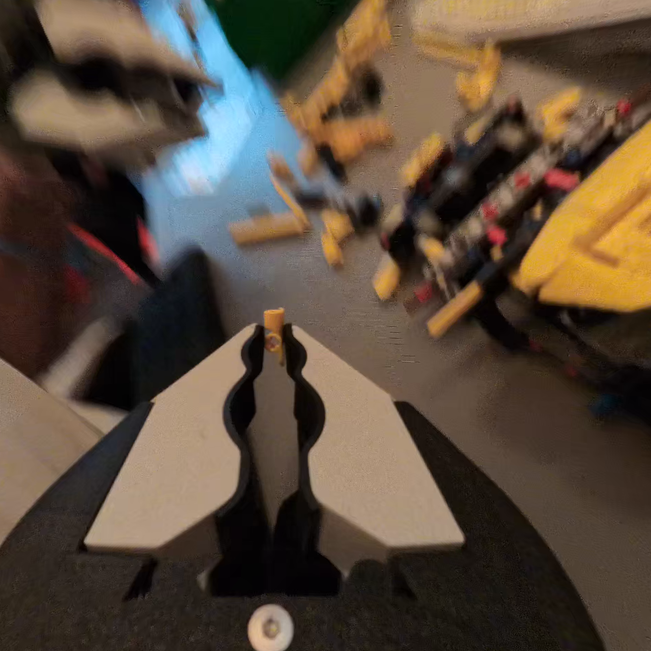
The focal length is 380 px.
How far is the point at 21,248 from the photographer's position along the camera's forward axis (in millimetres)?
306

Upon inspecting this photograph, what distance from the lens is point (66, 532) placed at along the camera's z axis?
0.057 m

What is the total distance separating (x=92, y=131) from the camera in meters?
0.186

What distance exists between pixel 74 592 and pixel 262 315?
239 mm

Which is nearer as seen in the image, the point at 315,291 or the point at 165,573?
the point at 165,573

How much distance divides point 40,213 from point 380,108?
0.898 ft

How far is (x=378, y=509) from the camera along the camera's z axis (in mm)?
67

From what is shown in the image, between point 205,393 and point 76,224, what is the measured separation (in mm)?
1070

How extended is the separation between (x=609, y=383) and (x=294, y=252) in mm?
212

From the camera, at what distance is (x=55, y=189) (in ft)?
0.868

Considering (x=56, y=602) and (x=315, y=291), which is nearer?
(x=56, y=602)

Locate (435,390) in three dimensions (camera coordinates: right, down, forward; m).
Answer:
(0.050, 0.032, 0.182)

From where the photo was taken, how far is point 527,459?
0.150 m

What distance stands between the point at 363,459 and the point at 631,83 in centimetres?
21.8

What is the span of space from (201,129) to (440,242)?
5.01 inches

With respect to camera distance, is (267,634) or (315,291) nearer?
(267,634)

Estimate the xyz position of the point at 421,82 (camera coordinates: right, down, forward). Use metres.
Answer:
(0.062, -0.162, 0.292)

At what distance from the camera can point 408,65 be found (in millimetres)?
310

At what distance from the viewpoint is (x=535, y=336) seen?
161mm

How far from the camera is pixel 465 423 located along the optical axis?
0.168m

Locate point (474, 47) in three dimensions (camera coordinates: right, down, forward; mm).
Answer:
(89, -170, 274)
